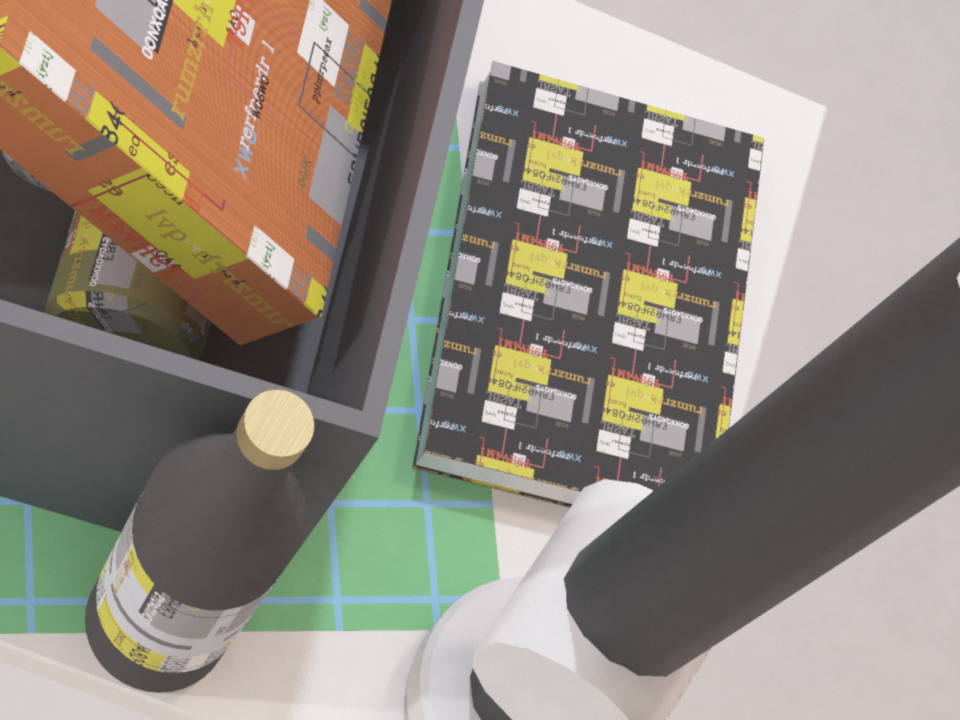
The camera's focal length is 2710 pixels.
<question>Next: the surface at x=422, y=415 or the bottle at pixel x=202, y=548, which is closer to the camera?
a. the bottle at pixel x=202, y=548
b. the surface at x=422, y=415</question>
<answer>a.</answer>
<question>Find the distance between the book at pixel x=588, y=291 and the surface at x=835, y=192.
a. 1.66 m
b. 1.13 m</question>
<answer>b.</answer>
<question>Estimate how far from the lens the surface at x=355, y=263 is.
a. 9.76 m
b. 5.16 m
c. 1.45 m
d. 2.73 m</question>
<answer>c.</answer>
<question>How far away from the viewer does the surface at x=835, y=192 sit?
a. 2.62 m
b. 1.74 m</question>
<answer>a.</answer>
